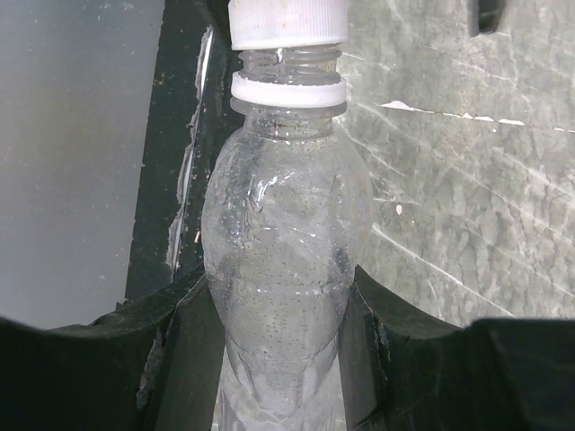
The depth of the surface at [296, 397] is 11.1cm.
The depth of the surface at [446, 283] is 29.4cm.
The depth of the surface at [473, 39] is 28.0cm.
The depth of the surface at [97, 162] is 36.7cm.
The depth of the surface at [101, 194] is 36.7cm.
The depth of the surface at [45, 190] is 38.5cm.
